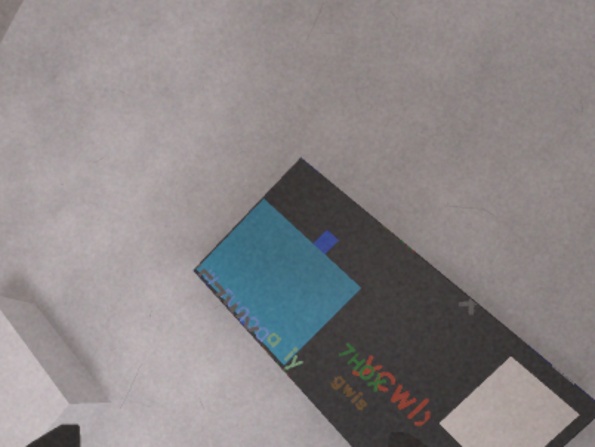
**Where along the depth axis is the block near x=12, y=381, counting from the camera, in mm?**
243mm or so.

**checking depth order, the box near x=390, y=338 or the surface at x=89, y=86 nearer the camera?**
Should be the box near x=390, y=338.

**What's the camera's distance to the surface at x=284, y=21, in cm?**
It's 32cm away.

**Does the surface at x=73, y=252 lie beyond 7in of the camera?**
yes

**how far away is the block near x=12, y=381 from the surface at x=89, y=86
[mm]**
Best guess: 210mm.

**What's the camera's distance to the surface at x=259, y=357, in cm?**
Maybe 26cm.

